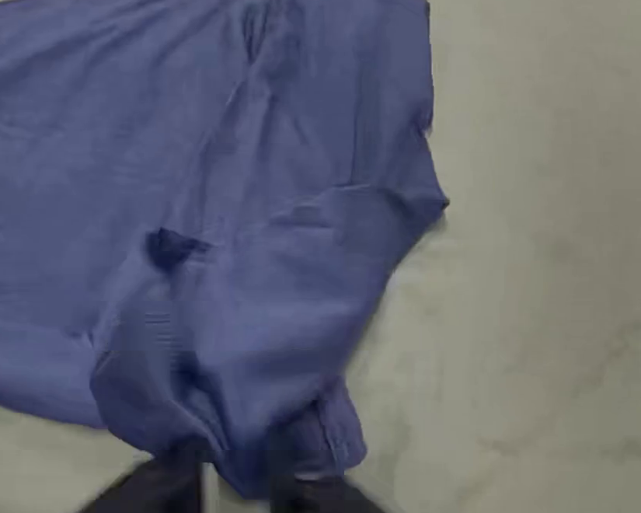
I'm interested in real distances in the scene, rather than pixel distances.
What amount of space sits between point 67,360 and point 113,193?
9.0cm

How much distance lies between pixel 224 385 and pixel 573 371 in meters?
0.150

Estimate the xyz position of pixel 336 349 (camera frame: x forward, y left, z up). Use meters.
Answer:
(0.157, -0.006, -0.033)

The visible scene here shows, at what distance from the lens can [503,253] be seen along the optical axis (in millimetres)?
204

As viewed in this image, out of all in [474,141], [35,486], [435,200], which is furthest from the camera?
[474,141]

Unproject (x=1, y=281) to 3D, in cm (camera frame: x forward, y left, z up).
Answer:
(17.8, 15.5, -1.3)

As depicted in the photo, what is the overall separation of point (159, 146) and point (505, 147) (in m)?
0.199

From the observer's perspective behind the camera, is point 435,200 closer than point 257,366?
No

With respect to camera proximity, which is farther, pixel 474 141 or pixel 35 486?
pixel 474 141

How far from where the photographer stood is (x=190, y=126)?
23.3cm

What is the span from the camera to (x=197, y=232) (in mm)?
187

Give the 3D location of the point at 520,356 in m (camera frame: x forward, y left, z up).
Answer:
(0.177, -0.087, -0.042)

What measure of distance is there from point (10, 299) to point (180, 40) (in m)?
0.212

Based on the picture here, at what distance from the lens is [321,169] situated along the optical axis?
218 mm

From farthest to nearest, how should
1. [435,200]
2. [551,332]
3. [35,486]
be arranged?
[435,200], [551,332], [35,486]

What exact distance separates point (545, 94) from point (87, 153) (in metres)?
0.303

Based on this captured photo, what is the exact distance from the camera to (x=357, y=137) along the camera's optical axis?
230 millimetres

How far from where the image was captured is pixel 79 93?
0.818ft

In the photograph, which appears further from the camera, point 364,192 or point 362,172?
point 362,172

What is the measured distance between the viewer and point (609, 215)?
0.731 ft

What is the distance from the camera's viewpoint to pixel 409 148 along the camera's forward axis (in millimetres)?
230

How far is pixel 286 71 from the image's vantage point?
0.839 ft

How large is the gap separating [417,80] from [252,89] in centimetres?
10.3
